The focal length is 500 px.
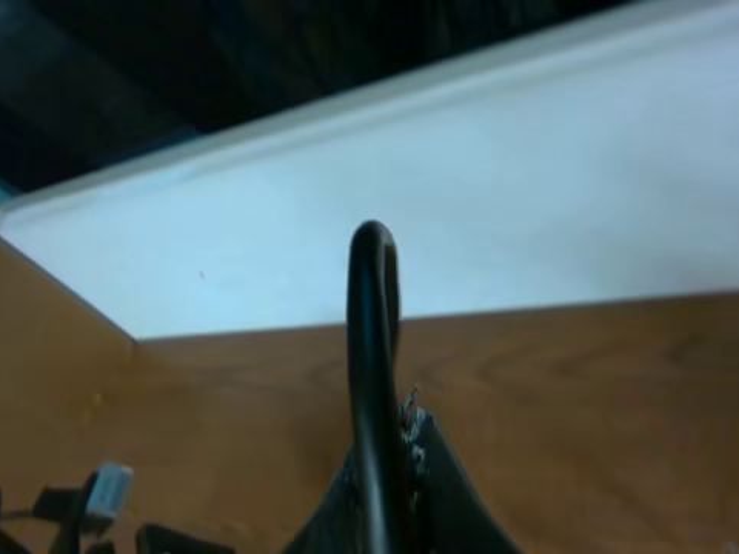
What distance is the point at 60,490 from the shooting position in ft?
1.267

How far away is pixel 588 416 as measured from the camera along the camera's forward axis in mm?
599

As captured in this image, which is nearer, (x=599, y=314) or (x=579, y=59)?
(x=579, y=59)

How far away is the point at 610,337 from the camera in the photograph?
0.651 m

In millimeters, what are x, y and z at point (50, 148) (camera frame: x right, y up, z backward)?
(-551, 222, -876)

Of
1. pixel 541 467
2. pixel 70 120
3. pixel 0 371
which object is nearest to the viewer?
pixel 541 467

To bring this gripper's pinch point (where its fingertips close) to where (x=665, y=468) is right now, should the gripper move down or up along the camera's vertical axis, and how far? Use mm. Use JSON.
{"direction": "down", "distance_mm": 174}

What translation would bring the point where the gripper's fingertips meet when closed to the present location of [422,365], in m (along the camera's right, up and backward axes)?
(0.078, -0.100, -0.661)

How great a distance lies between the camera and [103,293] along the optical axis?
1.009 meters

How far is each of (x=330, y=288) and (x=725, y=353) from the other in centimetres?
55.0

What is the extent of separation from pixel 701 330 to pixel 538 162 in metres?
0.303

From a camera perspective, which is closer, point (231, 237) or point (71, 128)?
point (231, 237)

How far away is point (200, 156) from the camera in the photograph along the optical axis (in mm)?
685

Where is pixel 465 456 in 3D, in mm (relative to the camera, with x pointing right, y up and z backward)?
(124, -230, -636)

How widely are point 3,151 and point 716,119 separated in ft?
3.523

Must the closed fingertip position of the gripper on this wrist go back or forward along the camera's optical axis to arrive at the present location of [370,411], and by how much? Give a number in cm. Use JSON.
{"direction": "back", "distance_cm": 2.0}

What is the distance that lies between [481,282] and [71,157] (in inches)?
28.87

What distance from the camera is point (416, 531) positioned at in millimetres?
60

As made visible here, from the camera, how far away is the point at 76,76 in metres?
0.779

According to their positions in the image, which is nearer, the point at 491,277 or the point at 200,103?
the point at 491,277

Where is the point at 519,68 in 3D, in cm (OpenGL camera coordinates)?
(14.8, 20.5, -48.4)

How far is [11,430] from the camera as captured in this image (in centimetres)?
92.7

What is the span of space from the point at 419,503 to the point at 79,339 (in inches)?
45.52

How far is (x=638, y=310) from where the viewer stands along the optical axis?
0.658 m

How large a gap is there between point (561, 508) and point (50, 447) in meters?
0.933

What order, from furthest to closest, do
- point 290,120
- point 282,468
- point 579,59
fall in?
point 282,468
point 290,120
point 579,59

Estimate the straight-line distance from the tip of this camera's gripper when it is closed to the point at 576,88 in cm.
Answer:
48.4
